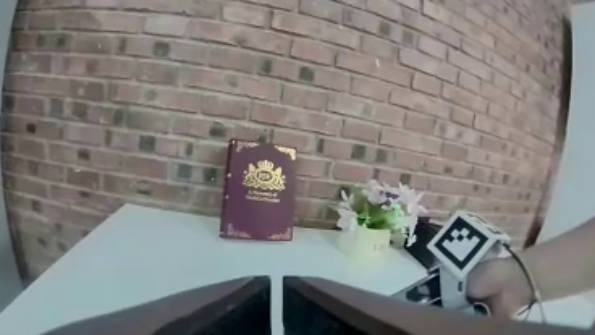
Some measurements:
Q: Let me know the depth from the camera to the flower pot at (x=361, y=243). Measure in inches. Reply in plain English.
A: Along the camera's viewing axis, the flower pot at (x=361, y=243) is 20.2in out.
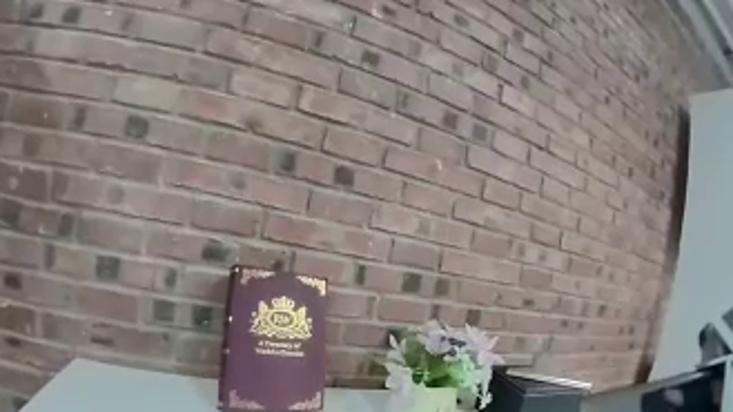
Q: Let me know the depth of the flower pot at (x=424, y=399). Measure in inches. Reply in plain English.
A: Along the camera's viewing axis, the flower pot at (x=424, y=399) is 20.6in out.
